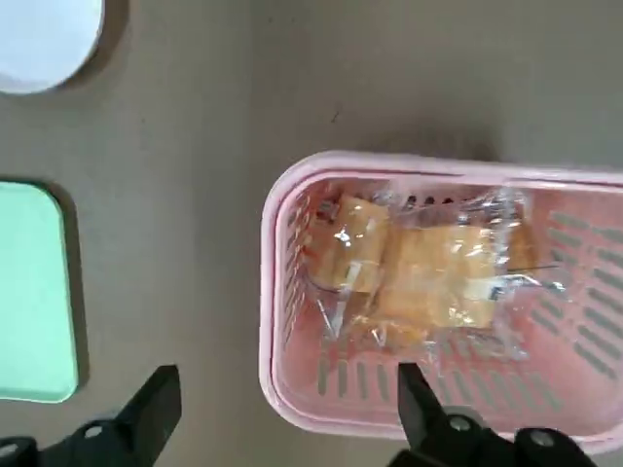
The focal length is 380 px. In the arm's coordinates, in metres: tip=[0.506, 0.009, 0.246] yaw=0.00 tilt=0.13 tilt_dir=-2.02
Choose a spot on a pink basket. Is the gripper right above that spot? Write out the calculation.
Pink basket: at (582, 388)
Where the gripper would land: (313, 257)
Offset right in the picture ≈ 0.215 m
Offset up in the picture ≈ -0.101 m
Picture right, in the arm's axes = (cos(yaw), sin(yaw)) = (cos(0.00), sin(0.00)) = (1.000, 0.000)
Picture up, in the arm's axes = (-sin(yaw), cos(yaw)) = (0.000, 1.000)
Move = offset right × picture right + offset up × picture up = 0.215 × (1.000, 0.000) + (-0.101) × (0.000, 1.000) = (0.215, -0.101) m
New position = tip + move = (0.506, 0.009) + (0.215, -0.101) = (0.721, -0.092) m
Length of the move = √(0.215² + (-0.101)²) = 0.238 m
Lined up (within 0.02 m)? 0.238 ≥ 0.02, so no
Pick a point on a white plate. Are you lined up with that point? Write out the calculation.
White plate: at (49, 36)
Where the gripper would land: (313, 257)
Offset right in the picture ≈ -0.256 m
Offset up in the picture ≈ 0.194 m
Picture right, in the arm's axes = (cos(yaw), sin(yaw)) = (cos(0.00), sin(0.00)) = (1.000, 0.000)
Picture up, in the arm's axes = (-sin(yaw), cos(yaw)) = (0.000, 1.000)
Move = offset right × picture right + offset up × picture up = -0.256 × (1.000, 0.000) + 0.194 × (0.000, 1.000) = (-0.256, 0.194) m
New position = tip + move = (0.506, 0.009) + (-0.256, 0.194) = (0.250, 0.203) m
Length of the move = √((-0.256)² + 0.194²) = 0.321 m
Lined up (within 0.02 m)? 0.321 ≥ 0.02, so no
